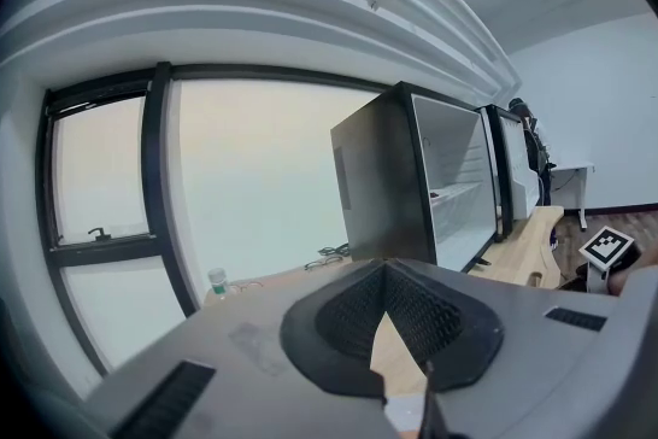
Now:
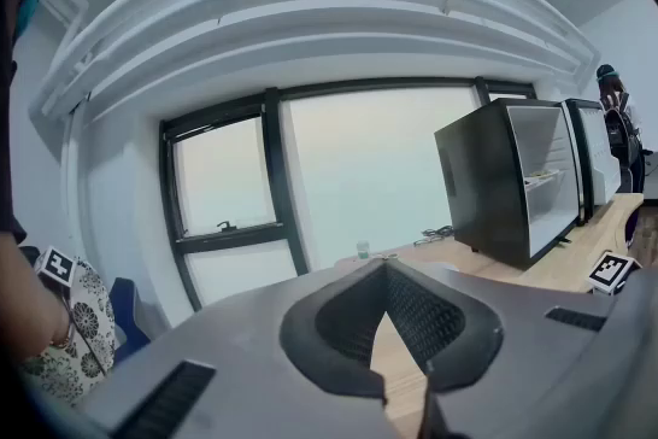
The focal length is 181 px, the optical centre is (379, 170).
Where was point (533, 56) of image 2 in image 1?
[457, 74]
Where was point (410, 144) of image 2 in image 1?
[316, 146]
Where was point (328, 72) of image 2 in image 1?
[230, 52]
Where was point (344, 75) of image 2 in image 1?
[248, 58]
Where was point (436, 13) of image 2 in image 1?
[363, 7]
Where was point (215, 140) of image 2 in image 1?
[95, 121]
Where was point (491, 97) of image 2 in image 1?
hidden
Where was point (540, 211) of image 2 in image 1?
[451, 228]
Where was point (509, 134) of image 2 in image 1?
[410, 129]
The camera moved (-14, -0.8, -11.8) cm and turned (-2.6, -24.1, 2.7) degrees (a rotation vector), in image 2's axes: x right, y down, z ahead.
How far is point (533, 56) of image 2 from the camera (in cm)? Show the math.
Same point in image 1: (457, 74)
Lens distortion: too large to triangulate
Depth by eye ≈ 140.3 cm
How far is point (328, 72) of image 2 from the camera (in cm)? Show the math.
Same point in image 1: (230, 52)
Lens distortion: too large to triangulate
Depth by eye ≈ 103.9 cm
